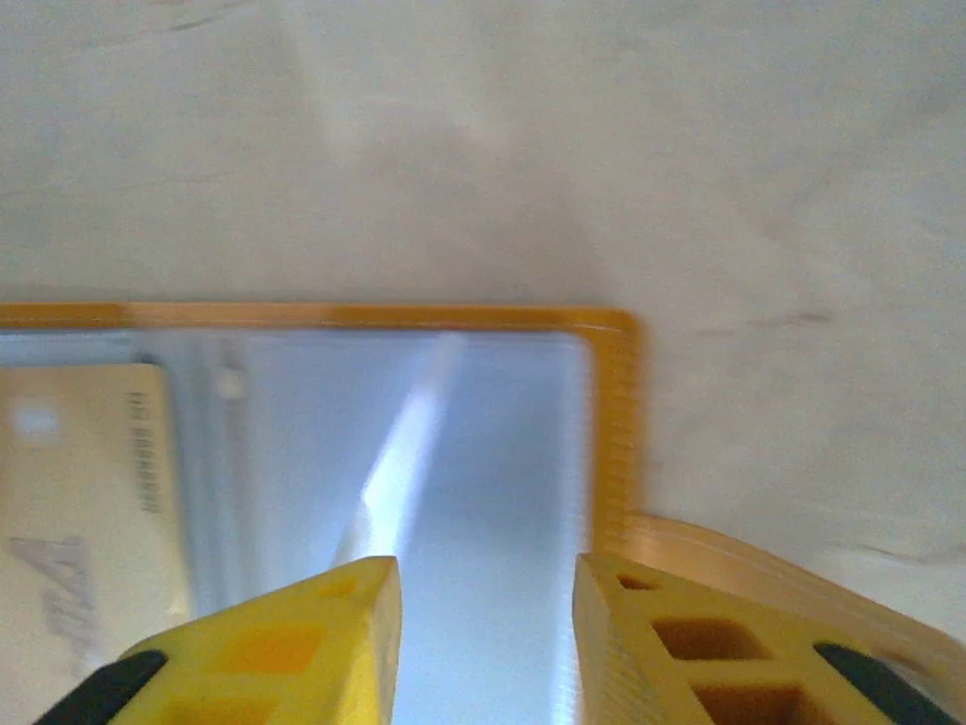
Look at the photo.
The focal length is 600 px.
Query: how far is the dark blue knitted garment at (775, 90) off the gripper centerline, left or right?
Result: not found
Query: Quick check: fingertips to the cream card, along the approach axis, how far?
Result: ~28 mm
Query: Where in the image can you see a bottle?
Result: not found
